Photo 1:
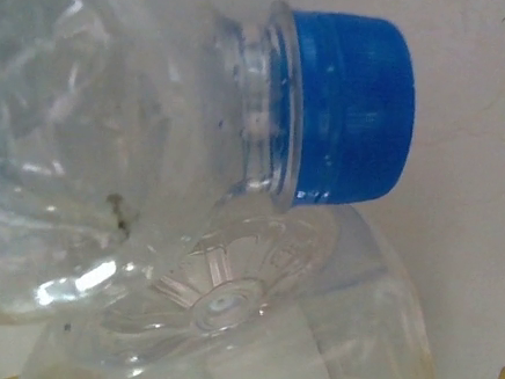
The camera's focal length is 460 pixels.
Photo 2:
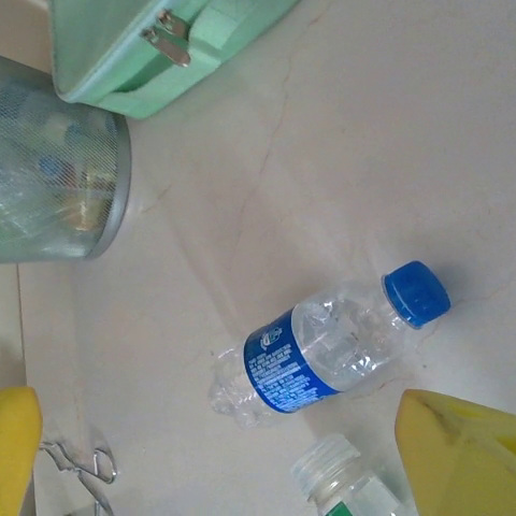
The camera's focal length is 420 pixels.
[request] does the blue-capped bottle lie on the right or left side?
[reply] Right
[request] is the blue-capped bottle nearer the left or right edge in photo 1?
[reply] Left
